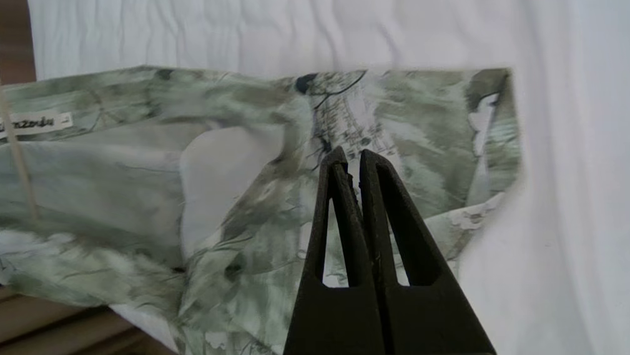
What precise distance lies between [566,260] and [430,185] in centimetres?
9.7

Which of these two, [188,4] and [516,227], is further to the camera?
[188,4]

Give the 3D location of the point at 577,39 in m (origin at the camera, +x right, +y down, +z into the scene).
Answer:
(0.160, -0.085, 0.239)

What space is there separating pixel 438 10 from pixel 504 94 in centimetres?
8.0

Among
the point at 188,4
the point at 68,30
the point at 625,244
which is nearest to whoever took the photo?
the point at 625,244

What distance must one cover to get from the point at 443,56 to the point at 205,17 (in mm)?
294

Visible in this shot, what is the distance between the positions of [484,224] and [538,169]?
0.052 meters

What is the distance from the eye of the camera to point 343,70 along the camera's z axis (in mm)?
342

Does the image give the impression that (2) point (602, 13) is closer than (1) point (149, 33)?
Yes

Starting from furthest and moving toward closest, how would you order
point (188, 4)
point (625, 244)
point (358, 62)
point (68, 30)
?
point (68, 30), point (188, 4), point (358, 62), point (625, 244)

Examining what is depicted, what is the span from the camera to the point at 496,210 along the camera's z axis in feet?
0.887

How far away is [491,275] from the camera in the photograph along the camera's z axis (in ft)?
0.894

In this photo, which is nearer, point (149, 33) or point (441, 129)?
point (441, 129)

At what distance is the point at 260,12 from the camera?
0.403 m

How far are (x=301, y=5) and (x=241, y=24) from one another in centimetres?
8.6

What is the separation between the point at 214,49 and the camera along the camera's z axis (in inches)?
17.98

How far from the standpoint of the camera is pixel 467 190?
27.7 centimetres

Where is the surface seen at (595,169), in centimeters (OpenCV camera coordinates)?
(16.7, -0.5, 23.2)

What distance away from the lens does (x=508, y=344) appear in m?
0.279

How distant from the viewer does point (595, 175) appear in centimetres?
23.2

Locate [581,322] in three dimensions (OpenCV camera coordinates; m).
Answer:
(0.175, 0.095, 0.257)

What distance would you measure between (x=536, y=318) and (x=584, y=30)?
19.0cm

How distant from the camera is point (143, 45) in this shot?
1.811 feet
